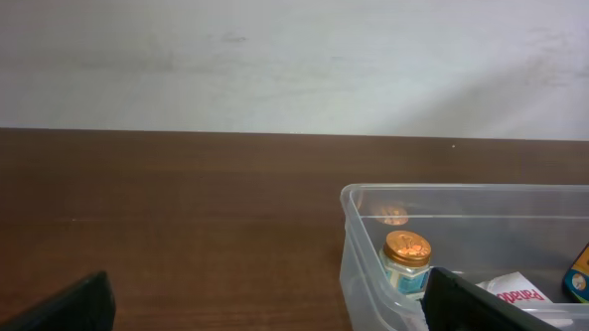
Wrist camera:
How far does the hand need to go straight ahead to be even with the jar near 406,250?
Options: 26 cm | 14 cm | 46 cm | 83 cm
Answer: 14 cm
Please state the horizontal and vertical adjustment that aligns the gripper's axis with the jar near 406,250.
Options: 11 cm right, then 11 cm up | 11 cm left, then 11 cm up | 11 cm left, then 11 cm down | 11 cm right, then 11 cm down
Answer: 11 cm right, then 11 cm down
